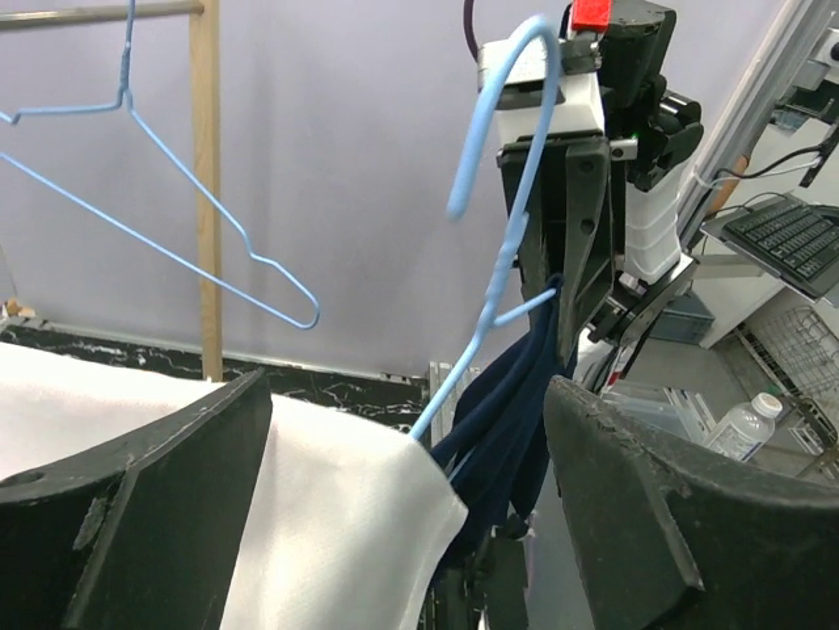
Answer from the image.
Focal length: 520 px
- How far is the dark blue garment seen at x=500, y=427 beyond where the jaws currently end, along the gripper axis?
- Approx. 2.1 in.
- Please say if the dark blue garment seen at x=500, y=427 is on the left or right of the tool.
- Right.
